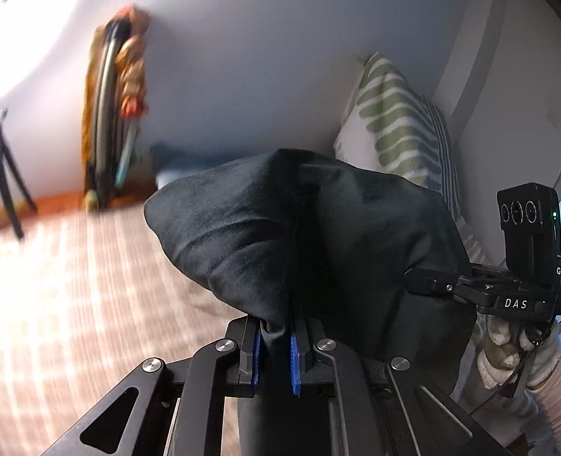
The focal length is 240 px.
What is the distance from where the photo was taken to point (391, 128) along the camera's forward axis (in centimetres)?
46.2

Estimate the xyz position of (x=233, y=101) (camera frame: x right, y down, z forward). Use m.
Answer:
(-0.083, -0.225, 0.380)

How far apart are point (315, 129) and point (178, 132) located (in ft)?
1.018

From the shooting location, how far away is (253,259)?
99 mm

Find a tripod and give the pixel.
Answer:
[2,169]

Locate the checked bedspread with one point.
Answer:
(66, 290)

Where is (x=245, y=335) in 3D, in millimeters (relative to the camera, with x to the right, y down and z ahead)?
(-13, 41, 84)

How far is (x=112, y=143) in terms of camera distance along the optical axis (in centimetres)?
25.5

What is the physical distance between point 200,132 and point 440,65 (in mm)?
868

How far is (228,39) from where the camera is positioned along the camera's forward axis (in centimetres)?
28.8

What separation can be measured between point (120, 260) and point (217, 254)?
0.720 feet

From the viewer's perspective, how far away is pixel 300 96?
0.444m

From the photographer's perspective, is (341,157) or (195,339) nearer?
(195,339)

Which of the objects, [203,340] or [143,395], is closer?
[143,395]

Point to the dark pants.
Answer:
(299, 232)

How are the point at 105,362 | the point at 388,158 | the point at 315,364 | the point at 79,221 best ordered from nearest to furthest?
1. the point at 315,364
2. the point at 105,362
3. the point at 79,221
4. the point at 388,158

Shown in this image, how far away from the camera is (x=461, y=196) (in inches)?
32.32

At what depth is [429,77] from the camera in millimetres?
599

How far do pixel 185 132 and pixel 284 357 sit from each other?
38.9 centimetres

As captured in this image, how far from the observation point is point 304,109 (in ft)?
1.550
